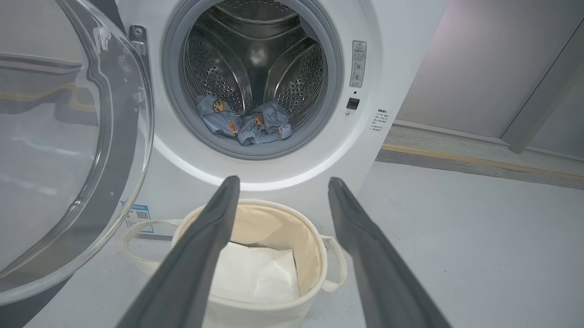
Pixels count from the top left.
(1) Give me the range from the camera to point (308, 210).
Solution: 608 mm
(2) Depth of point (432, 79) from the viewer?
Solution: 1438 mm
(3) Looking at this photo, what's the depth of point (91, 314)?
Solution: 472 mm
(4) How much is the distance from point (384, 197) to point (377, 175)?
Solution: 168 mm
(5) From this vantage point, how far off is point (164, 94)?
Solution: 425 mm
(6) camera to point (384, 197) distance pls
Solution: 1019 mm
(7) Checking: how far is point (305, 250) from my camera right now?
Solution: 530 mm
